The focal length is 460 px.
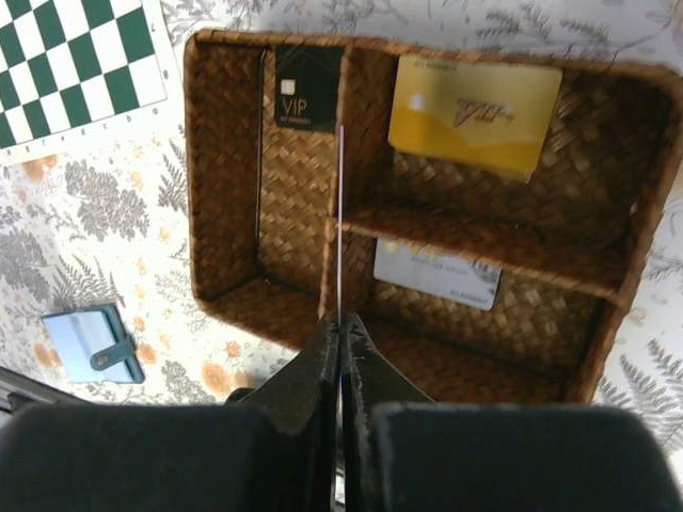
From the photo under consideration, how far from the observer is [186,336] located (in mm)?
493

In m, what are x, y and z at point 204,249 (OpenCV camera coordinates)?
(-0.098, -0.005, 0.331)

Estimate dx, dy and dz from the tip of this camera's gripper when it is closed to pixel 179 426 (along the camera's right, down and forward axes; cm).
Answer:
(-1.1, -0.8, -11.7)

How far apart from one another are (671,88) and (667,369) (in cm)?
18.4

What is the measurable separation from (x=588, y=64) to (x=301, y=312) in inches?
9.62

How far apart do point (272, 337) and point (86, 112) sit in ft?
1.026

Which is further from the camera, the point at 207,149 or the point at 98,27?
the point at 98,27

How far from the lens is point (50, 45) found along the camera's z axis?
0.444 meters

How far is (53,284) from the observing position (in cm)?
59.3

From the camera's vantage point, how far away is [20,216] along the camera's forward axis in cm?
57.7

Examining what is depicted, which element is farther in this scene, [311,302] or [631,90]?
[311,302]

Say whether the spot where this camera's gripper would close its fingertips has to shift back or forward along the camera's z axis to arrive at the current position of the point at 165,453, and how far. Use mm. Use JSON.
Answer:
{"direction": "back", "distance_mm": 118}

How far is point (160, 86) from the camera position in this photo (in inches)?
15.56

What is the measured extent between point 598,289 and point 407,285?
0.139 m

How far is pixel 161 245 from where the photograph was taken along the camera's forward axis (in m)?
0.463

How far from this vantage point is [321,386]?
0.084 metres

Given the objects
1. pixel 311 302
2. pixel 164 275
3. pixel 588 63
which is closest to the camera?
pixel 588 63

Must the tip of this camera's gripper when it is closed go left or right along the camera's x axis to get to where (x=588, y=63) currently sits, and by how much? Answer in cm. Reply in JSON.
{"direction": "right", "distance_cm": 10.1}

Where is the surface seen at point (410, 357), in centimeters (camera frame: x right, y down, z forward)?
(4.6, 6.8, 30.7)

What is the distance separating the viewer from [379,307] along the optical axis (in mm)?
349

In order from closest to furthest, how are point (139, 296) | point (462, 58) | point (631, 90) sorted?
1. point (462, 58)
2. point (631, 90)
3. point (139, 296)

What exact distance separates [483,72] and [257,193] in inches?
7.67

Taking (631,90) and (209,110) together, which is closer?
(631,90)

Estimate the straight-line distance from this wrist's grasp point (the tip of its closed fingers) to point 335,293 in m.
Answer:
0.132

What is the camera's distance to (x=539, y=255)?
23.6 centimetres

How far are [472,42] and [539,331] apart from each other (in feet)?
0.603

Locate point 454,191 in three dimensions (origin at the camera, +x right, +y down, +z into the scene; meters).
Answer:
(0.073, -0.042, 0.301)
